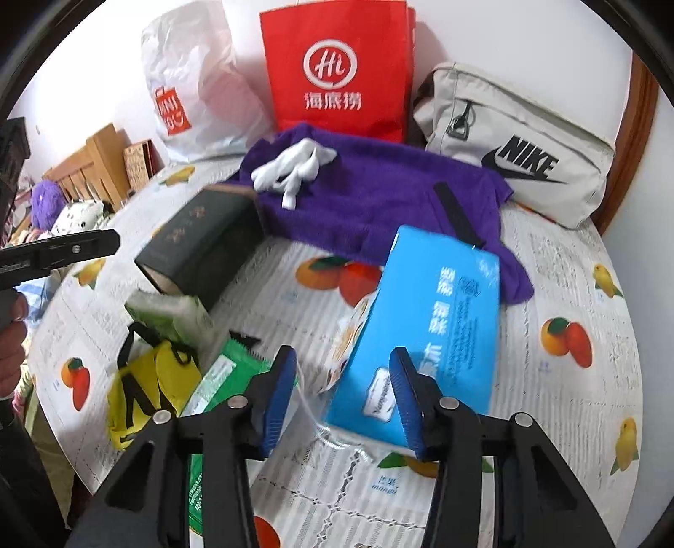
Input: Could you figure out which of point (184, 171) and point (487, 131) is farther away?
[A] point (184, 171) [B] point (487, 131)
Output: A
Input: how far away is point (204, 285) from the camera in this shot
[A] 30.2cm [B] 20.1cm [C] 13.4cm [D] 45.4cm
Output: B
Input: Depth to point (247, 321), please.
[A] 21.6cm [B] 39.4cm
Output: A
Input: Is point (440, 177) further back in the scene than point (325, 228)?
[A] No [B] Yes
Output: B
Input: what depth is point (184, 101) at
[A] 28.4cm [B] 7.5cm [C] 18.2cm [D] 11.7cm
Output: A
